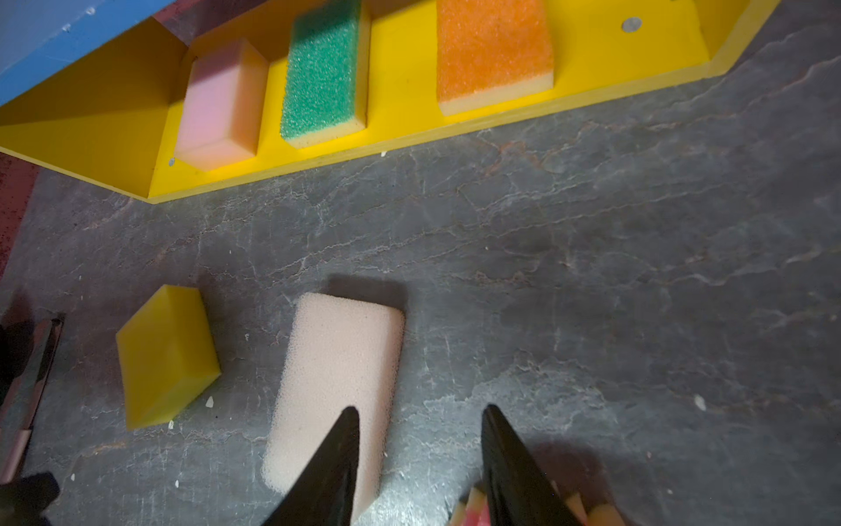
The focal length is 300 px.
Q1. After a 180-degree roll of the camera about its lens axis, is the orange sponge seen at (495, 42) pictured to the right or left of the white sponge seen at (340, 369)?
A1. left

Q2. A caption banner slides in from one edge of the photo. From which edge, top or bottom, must it come to cover the yellow sponge seen at (164, 340) before the pink sponge seen at (226, 88)?
A2. bottom

Q3. If I want to set a napkin beside the yellow sponge seen at (164, 340) on the side away from the orange sponge seen at (495, 42), which side of the yellow sponge seen at (164, 340) is that in the image, left or right?
A3. left

Q4. If this photo were turned upside down, would the green sponge seen at (325, 101) show up to the right or left of the yellow sponge seen at (164, 340)?
A4. left

Q5. If this photo were printed on thin paper and viewed from the front, which side would the pink sponge seen at (226, 88) be on, right or left?
A5. left

Q6. Suppose a check flags an error unless the pink sponge seen at (226, 88) sits right of the gripper from the camera's view. Would the check pass?
A6. no

